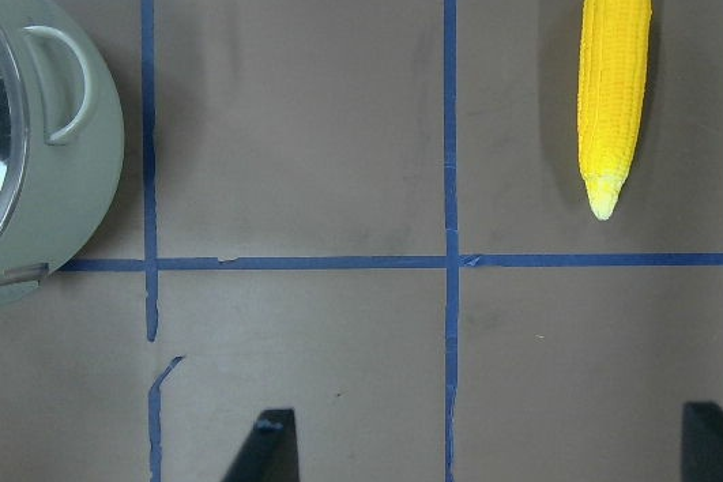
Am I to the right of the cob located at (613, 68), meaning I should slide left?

No

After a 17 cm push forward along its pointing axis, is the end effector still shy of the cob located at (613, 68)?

Yes

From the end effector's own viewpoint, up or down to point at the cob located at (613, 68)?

Up

